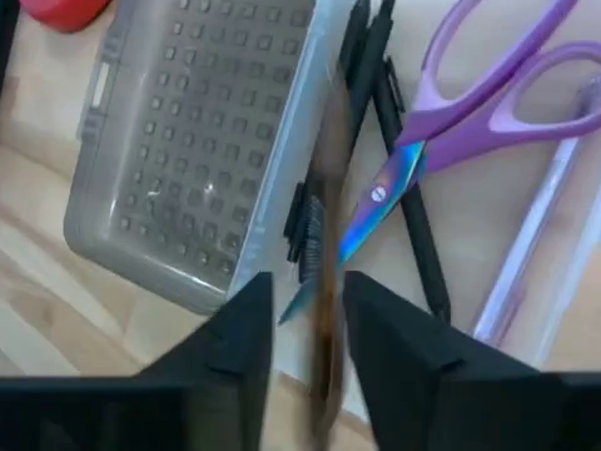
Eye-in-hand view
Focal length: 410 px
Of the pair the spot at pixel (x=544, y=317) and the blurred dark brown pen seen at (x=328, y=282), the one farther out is the blurred dark brown pen seen at (x=328, y=282).
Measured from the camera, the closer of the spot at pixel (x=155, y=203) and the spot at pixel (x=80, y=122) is the spot at pixel (x=155, y=203).
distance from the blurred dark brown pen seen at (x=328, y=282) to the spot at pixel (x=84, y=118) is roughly twenty-seven centimetres
